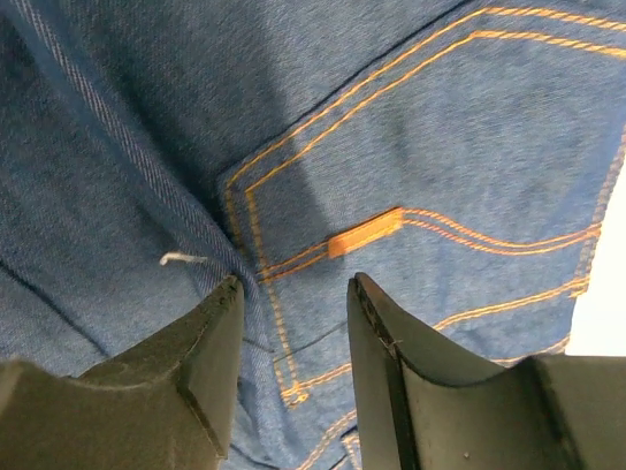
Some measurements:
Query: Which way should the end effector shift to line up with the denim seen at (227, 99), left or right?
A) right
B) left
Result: B)
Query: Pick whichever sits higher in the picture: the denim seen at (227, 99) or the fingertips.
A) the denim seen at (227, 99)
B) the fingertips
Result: A)
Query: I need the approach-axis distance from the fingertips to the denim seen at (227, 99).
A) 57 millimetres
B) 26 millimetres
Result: B)
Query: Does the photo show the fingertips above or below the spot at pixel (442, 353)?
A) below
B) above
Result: B)
